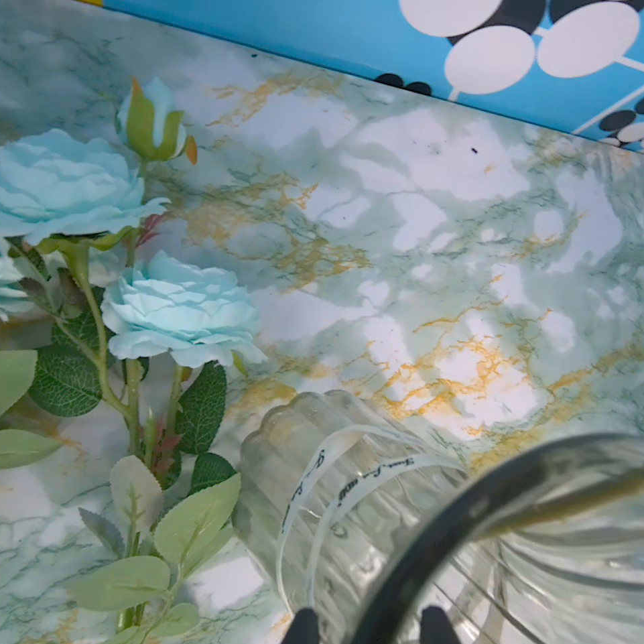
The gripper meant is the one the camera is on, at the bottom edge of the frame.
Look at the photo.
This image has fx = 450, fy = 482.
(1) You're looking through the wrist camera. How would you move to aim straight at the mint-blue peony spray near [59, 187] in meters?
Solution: left: 0.113 m and up: 0.072 m
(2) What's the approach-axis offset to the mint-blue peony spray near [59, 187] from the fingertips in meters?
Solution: 0.118 m
